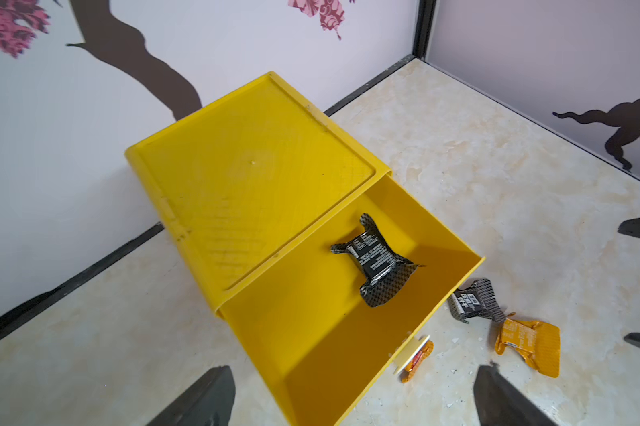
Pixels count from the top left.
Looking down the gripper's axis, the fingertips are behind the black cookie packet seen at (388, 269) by 156 millimeters.
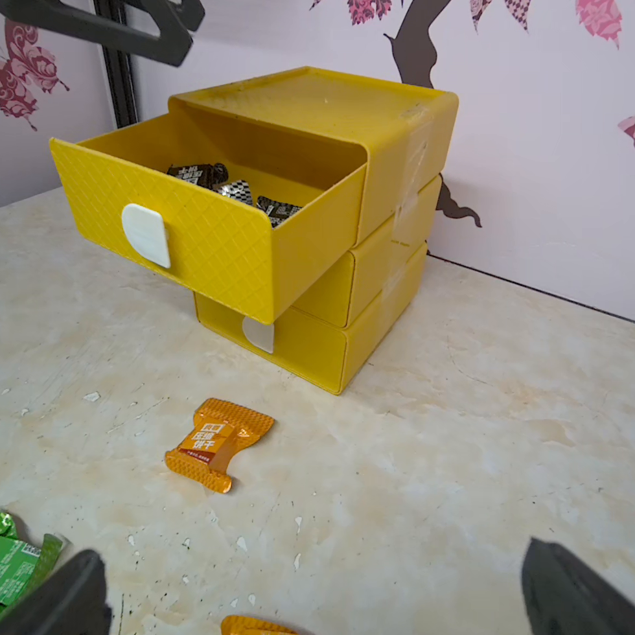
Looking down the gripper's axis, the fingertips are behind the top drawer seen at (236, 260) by 173 millimeters.
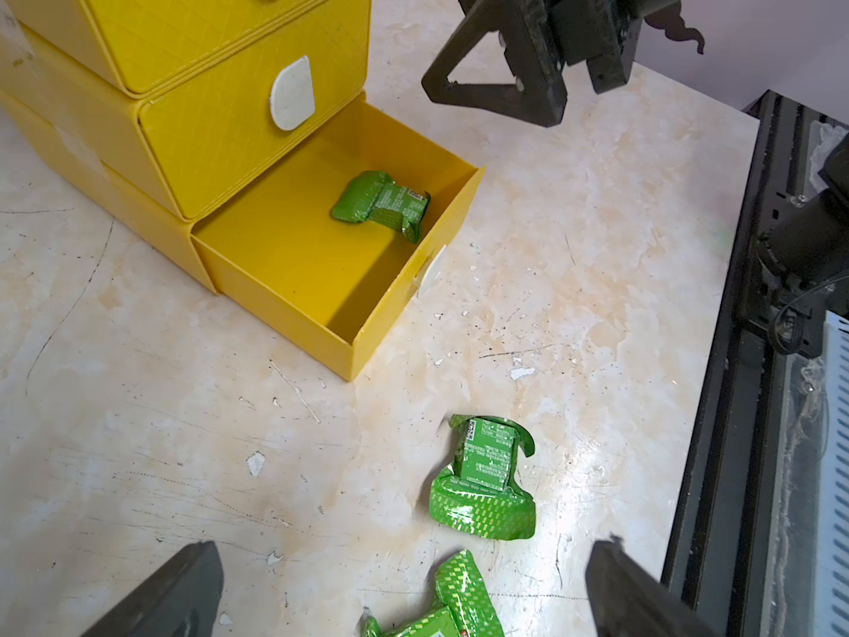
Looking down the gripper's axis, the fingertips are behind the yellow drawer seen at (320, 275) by 254 millimeters.
